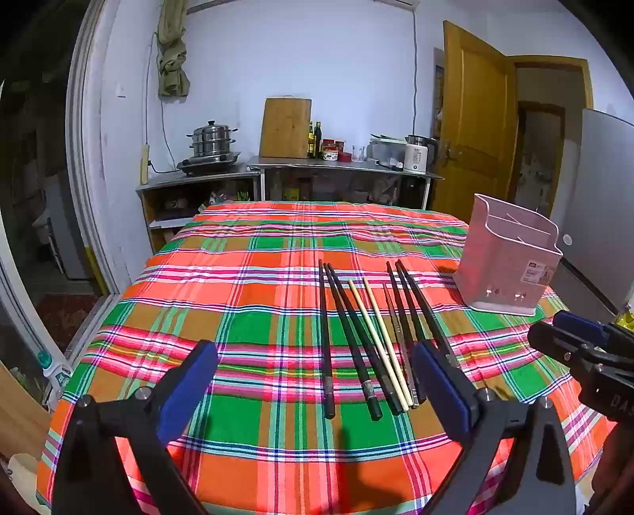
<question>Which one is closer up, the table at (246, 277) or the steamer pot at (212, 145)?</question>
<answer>table</answer>
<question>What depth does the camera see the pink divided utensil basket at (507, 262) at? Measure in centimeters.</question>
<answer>23.6</answer>
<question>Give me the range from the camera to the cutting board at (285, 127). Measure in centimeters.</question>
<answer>140.6</answer>
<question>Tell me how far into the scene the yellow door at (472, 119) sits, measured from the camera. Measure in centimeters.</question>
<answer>117.4</answer>
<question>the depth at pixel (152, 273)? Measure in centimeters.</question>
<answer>31.6</answer>
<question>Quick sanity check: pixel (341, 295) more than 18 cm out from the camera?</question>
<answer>Yes.</answer>
